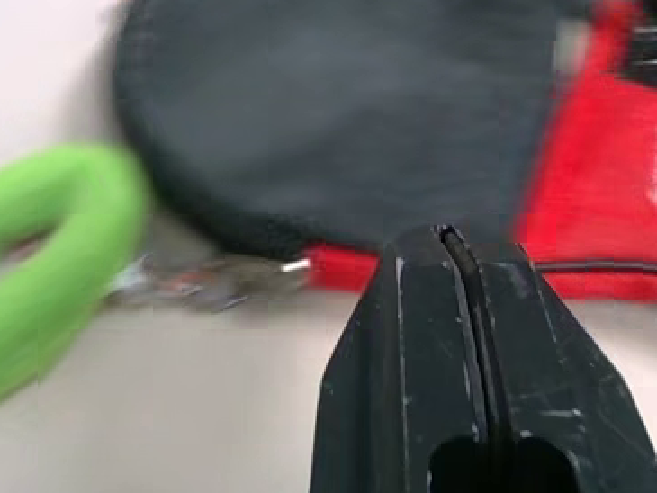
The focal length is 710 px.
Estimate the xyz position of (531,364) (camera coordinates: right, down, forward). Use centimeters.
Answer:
(1.9, 1.1, 6.6)

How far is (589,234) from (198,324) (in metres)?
0.110

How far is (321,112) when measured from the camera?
0.229 m

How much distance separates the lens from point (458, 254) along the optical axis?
8.1 centimetres

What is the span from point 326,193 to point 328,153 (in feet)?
0.051

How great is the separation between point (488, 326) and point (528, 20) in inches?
8.25

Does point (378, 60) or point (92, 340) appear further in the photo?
point (378, 60)

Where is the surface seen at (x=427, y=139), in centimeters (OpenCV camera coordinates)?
(3.2, -3.4, 22.4)

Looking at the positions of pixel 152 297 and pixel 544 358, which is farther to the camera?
pixel 152 297

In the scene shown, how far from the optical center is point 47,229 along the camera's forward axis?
21.2 centimetres

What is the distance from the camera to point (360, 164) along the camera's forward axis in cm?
21.8

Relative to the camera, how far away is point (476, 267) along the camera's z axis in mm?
77

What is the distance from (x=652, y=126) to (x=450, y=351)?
6.80 inches

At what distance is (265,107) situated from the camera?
0.229 meters

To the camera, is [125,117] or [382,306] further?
[125,117]

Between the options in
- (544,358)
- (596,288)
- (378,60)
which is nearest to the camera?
(544,358)

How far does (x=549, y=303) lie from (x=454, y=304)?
10mm

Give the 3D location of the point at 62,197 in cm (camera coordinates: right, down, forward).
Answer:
(-7.6, -1.5, 21.0)

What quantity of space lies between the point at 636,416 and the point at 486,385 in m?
0.013

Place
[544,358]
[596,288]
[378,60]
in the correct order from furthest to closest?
1. [378,60]
2. [596,288]
3. [544,358]

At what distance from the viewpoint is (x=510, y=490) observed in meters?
0.063

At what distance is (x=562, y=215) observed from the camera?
199 millimetres

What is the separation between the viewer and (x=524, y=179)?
8.22 inches
